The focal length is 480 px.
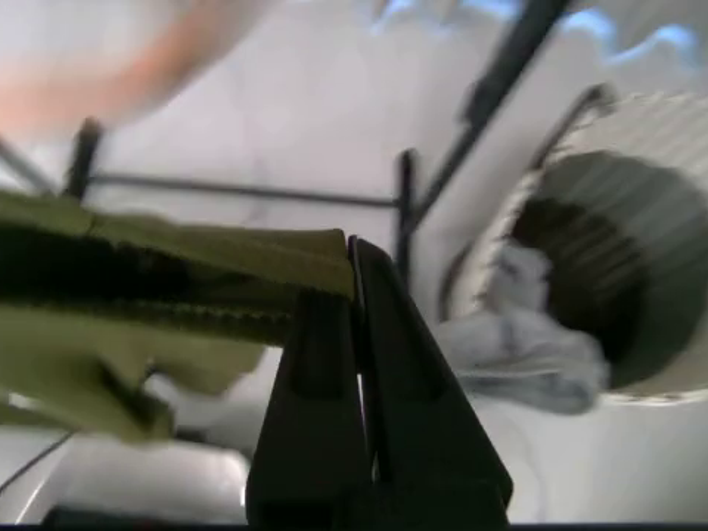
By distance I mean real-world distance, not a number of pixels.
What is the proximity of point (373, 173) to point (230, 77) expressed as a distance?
412 millimetres

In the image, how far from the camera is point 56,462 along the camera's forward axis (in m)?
0.63

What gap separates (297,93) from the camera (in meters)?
1.11

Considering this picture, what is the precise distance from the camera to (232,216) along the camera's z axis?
1012 mm

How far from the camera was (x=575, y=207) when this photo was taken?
92.3 cm

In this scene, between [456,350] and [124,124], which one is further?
[124,124]

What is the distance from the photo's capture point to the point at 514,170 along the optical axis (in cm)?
110.2

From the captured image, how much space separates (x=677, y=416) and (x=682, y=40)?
0.88 m

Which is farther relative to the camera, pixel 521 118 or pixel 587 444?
pixel 521 118

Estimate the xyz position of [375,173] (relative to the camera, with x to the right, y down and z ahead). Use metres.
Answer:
(0.045, -0.205, 1.070)

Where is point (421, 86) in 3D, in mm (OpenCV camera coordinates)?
(155, -423, 1144)

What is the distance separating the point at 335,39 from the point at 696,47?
86.1cm

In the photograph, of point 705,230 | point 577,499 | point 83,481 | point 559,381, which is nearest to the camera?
point 559,381

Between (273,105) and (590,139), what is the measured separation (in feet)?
2.20

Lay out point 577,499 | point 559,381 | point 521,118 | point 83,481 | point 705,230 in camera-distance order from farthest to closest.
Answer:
point 521,118 > point 577,499 > point 705,230 > point 83,481 > point 559,381

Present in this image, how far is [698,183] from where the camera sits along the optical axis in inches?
31.17

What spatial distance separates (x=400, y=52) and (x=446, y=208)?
0.41 m

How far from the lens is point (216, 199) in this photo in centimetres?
101.9

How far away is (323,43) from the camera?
1151mm

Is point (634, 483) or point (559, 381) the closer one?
point (559, 381)

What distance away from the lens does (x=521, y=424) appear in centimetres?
97.1

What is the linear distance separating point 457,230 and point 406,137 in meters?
0.24

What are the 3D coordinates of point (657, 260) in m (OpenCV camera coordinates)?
(0.529, -0.009, 0.886)
